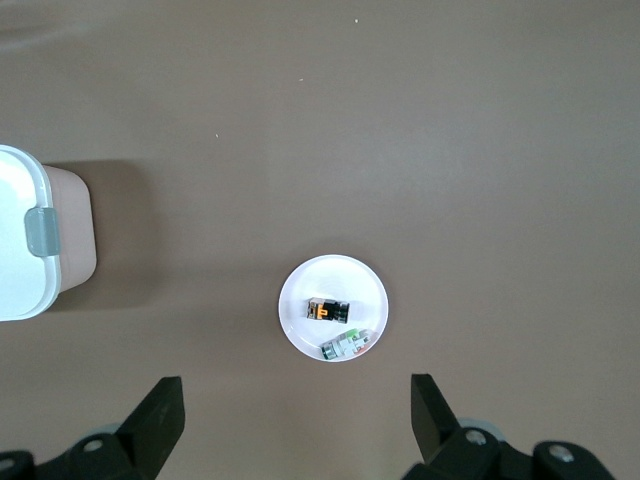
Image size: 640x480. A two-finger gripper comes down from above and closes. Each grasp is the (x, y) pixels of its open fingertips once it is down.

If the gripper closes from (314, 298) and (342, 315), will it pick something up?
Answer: No

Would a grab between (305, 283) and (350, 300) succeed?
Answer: No

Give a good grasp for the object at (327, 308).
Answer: [[303, 310], [354, 305]]

